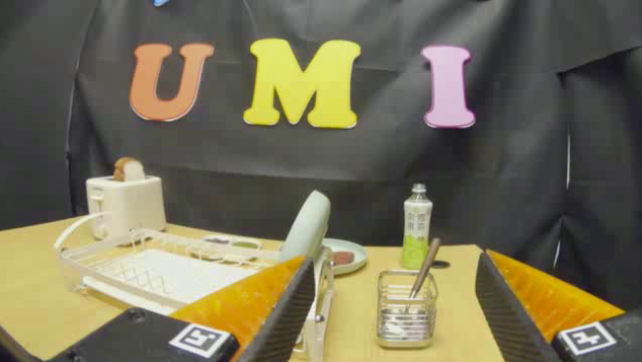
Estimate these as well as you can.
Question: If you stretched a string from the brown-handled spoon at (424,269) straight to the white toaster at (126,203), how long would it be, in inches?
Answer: 25.8

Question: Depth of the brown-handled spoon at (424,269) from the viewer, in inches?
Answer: 15.7

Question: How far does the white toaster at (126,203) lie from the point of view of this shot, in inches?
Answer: 26.3

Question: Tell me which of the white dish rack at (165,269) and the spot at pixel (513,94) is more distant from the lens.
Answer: spot at pixel (513,94)

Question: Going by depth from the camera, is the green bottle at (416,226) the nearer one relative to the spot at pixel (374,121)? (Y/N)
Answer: Y.

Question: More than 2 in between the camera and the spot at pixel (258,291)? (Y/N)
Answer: Y.

